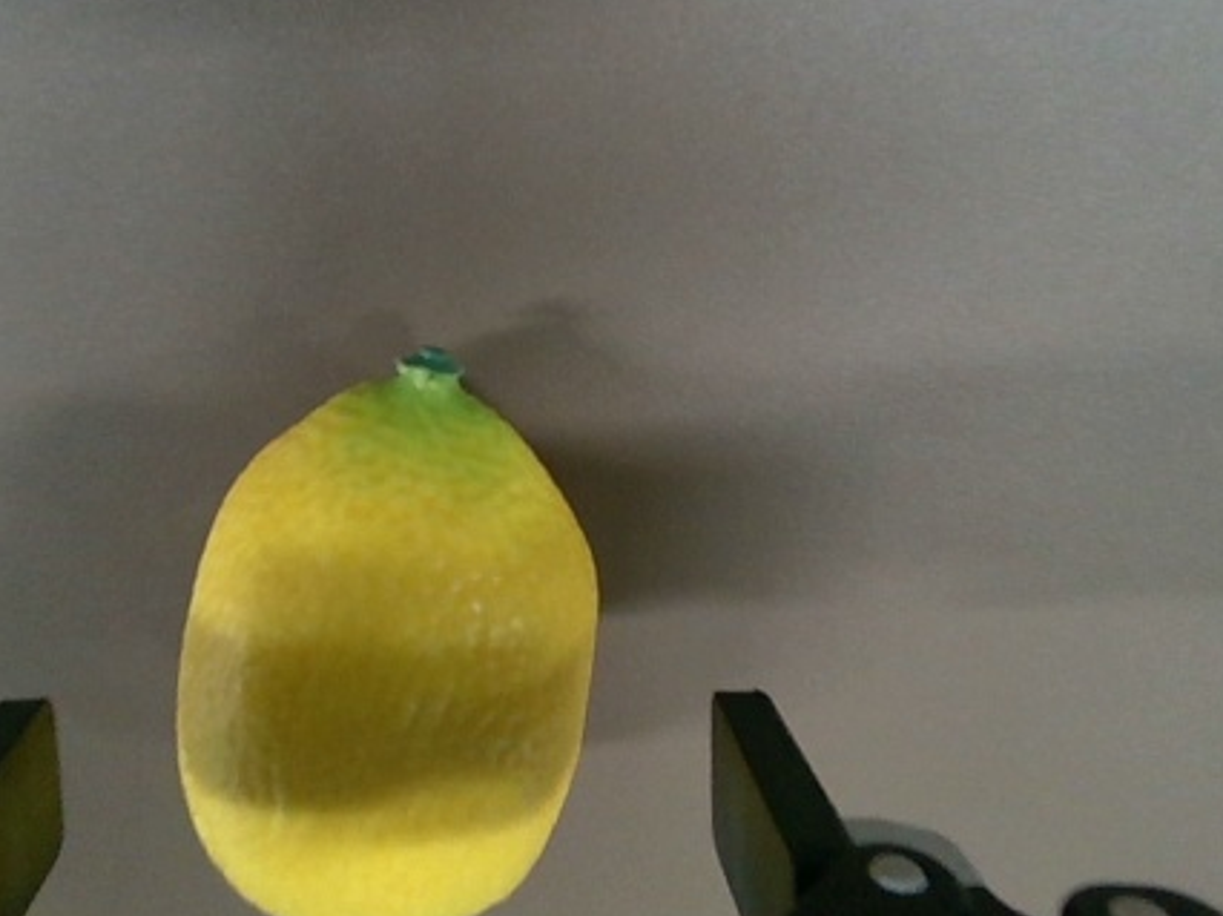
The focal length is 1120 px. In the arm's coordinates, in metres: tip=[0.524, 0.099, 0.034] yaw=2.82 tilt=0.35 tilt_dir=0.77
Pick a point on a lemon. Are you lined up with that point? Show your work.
Lemon: at (389, 681)
Going straight down, the gripper lands at: (387, 710)
Offset right in the picture ≈ 0.004 m
Offset up in the picture ≈ 0.022 m
Picture right, in the arm's axes = (cos(yaw), sin(yaw)) = (cos(2.82), sin(2.82)) = (-0.949, 0.316)
Picture up, in the arm's axes = (-sin(yaw), cos(yaw)) = (-0.316, -0.949)
Move = offset right · picture right + offset up · picture up = 0.004 · (-0.949, 0.316) + 0.022 · (-0.316, -0.949) = (-0.011, -0.020) m
Goal = tip + move = (0.524, 0.099) + (-0.011, -0.020) = (0.513, 0.079) m
Length of the move = √((-0.011)² + (-0.020)²) = 0.023 m
Lined up (within 0.02 m)? 0.023 ≥ 0.02, so no
